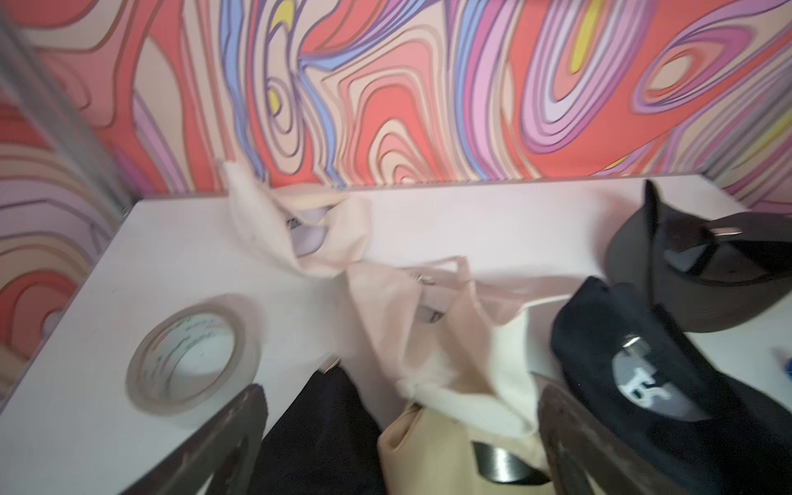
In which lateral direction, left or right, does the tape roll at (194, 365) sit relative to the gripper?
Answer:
left
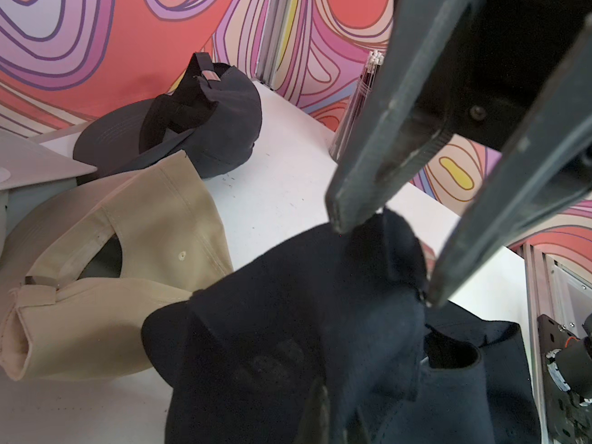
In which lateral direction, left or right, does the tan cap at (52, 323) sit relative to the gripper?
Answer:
left
